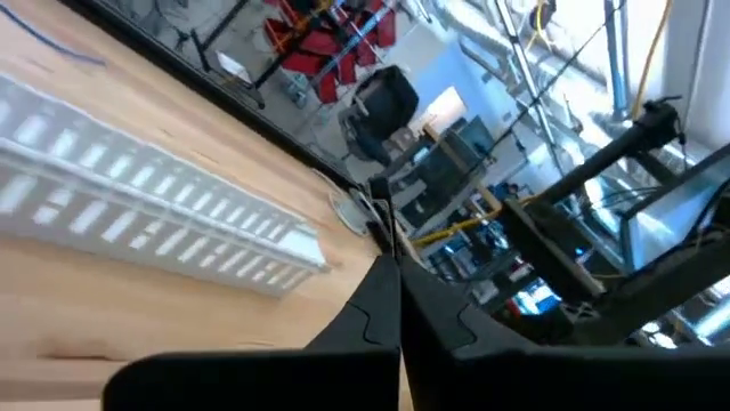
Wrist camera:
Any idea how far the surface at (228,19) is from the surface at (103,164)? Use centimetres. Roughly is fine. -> I get 324cm.
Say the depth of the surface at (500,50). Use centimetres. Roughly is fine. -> 357cm, roughly.
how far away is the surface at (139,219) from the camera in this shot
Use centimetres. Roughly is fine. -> About 19cm from the camera.
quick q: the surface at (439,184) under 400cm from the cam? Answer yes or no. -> Yes.
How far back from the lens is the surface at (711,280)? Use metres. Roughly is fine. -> Approximately 0.38m.
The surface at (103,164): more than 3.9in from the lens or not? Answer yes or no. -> Yes.
